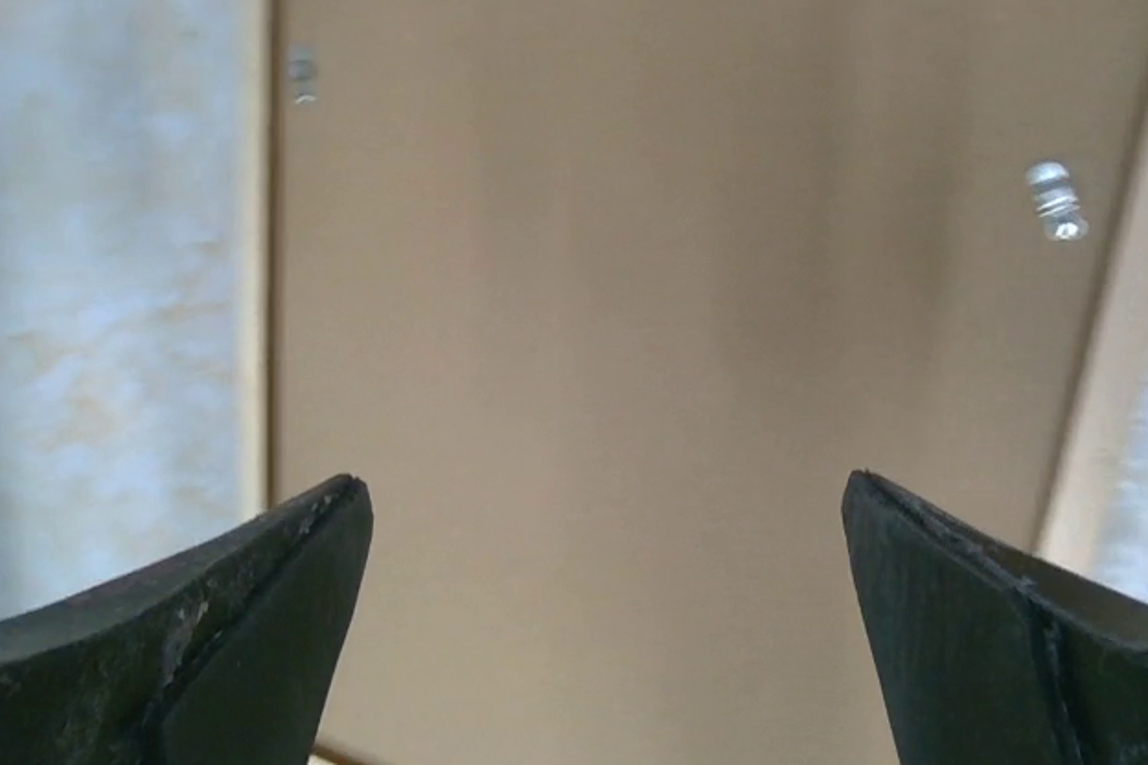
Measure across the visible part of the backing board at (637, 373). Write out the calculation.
Actual span: about 32.4 cm
Endpoints: (273, 373), (1077, 373)
Span in the image = 1077 - 273 = 804 px
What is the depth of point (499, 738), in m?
0.352
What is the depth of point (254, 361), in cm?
36.9
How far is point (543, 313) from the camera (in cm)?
30.8
